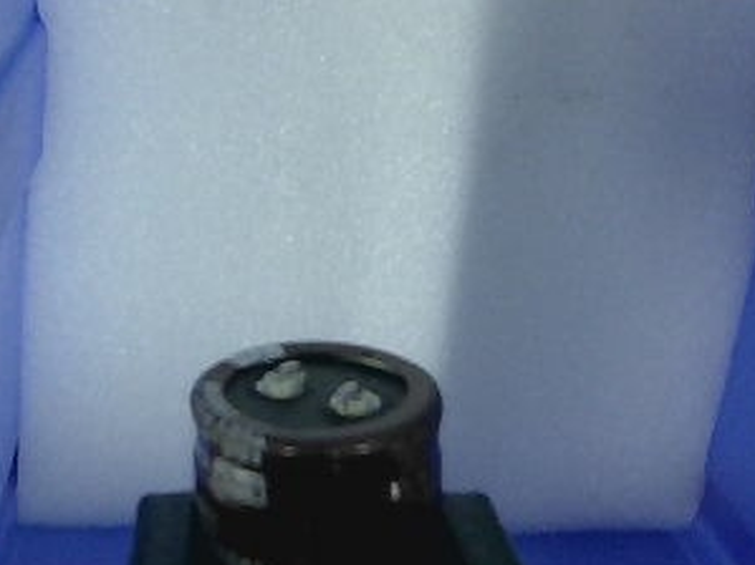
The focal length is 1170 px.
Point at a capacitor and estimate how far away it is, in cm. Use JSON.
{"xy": [316, 435], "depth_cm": 13.4}
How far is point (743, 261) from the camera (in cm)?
31.7
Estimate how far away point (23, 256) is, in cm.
30.4
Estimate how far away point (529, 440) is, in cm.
33.0
